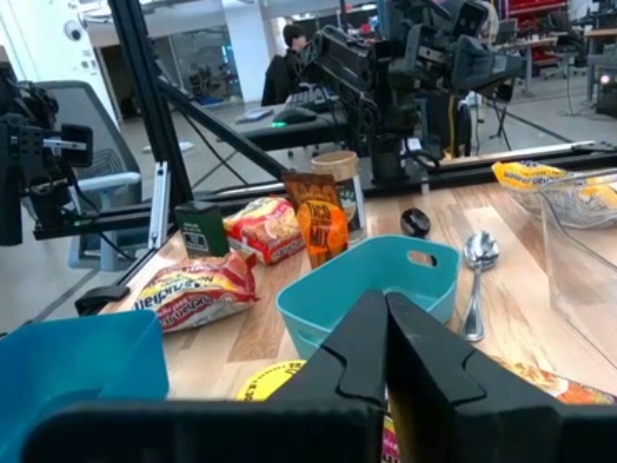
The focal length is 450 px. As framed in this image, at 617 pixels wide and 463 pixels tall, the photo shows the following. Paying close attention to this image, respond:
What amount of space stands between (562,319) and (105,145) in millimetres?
1825

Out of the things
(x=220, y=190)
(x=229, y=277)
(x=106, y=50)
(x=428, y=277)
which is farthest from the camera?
(x=106, y=50)

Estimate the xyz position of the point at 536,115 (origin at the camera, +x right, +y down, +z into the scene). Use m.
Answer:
(2.108, -1.073, 3.972)

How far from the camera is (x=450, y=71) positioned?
521 mm

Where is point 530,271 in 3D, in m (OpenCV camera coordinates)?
(0.231, 0.042, 0.445)

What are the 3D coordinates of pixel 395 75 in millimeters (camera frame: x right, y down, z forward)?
(123, -218, 619)

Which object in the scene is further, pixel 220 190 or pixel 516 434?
pixel 220 190

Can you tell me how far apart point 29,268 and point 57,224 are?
2.68 m

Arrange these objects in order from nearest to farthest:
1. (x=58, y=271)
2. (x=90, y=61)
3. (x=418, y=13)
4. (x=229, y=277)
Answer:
(x=229, y=277) < (x=418, y=13) < (x=58, y=271) < (x=90, y=61)

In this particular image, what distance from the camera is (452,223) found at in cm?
58.9

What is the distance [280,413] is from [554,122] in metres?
4.44

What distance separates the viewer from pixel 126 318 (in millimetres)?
380

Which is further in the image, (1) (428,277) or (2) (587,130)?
(2) (587,130)

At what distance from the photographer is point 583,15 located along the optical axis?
399.6 cm

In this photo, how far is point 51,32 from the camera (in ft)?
10.65

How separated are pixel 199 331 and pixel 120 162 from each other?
1619 mm

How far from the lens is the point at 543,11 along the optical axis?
4.13 metres

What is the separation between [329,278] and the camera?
0.41 meters

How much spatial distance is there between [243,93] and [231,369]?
434.0 cm

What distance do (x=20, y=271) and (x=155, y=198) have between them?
2884mm

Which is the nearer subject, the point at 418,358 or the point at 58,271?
the point at 418,358

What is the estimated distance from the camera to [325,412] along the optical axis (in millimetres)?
35

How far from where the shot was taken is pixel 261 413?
0.03 meters
